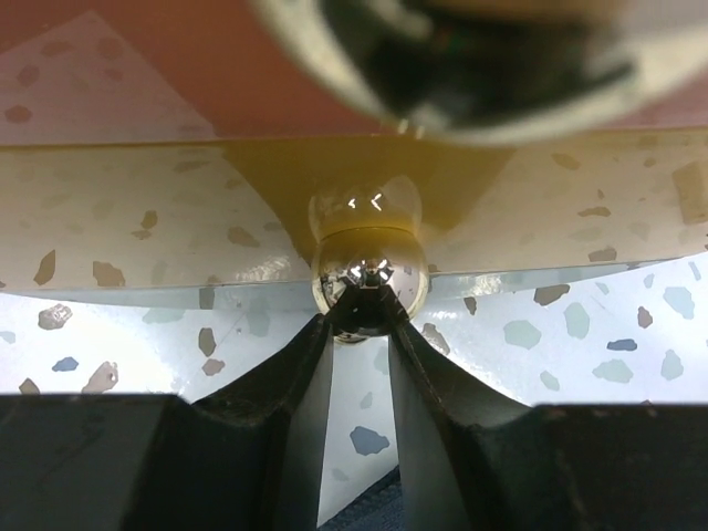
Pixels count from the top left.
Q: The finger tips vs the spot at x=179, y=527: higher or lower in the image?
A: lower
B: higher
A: B: higher
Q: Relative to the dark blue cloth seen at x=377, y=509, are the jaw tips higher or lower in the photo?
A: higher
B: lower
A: A: higher
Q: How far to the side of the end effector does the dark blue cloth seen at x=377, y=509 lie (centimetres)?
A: Right 0.8 cm.
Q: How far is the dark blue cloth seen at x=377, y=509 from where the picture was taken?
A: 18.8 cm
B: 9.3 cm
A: A: 18.8 cm
